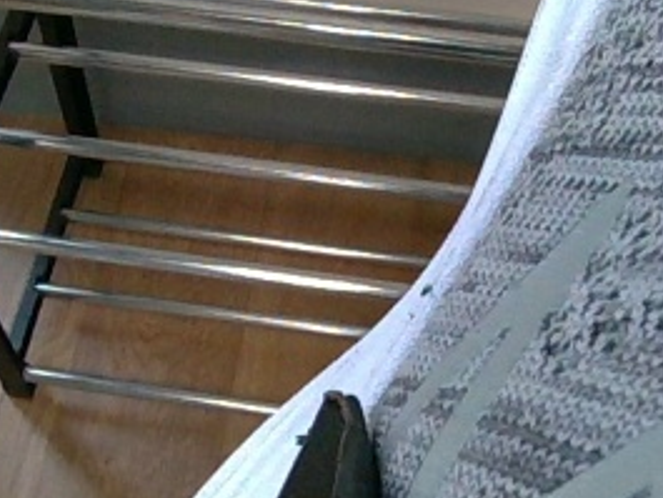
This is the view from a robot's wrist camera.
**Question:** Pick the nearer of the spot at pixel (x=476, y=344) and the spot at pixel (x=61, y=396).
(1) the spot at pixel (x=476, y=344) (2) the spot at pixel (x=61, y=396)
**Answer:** 1

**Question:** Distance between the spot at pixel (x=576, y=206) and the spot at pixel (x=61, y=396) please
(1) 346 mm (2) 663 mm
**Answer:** 2

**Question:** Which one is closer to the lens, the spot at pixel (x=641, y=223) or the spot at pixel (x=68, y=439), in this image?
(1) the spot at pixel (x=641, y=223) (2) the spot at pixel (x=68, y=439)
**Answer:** 1

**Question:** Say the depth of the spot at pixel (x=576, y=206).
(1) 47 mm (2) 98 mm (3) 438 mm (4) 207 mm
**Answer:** 2

